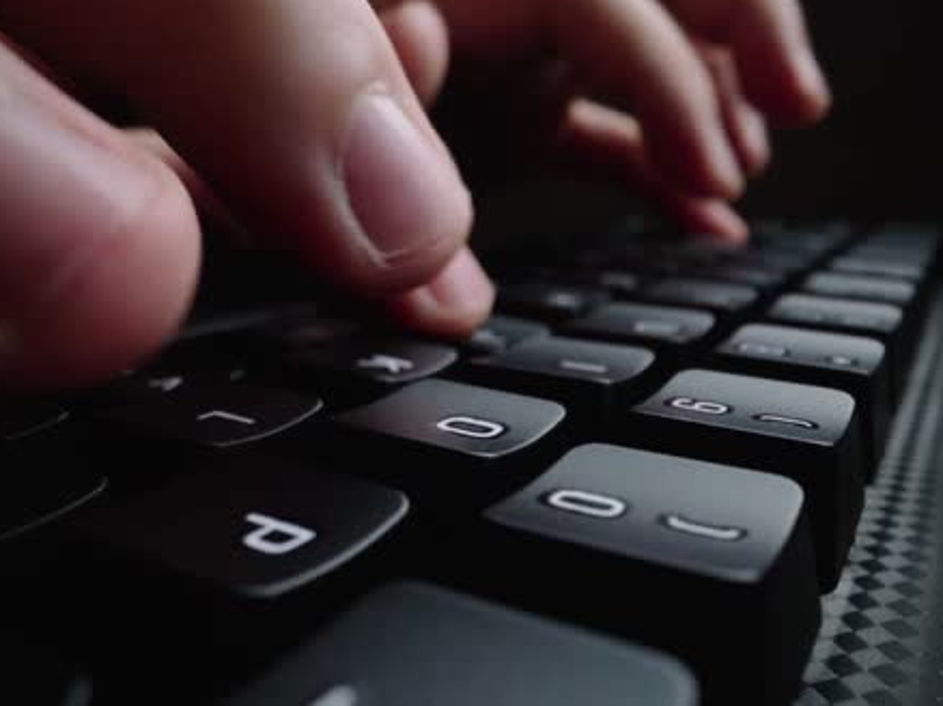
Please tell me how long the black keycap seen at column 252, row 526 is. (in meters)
Roughly 0.014 meters.
